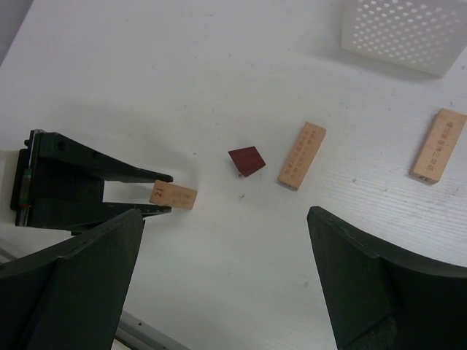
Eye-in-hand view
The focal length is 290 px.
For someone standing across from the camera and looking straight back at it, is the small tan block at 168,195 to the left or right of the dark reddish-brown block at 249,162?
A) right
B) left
A
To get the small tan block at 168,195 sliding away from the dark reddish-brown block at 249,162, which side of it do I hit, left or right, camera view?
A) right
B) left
A
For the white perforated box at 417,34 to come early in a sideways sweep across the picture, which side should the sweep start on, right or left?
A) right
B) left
A
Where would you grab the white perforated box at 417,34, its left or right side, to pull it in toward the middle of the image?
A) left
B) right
A
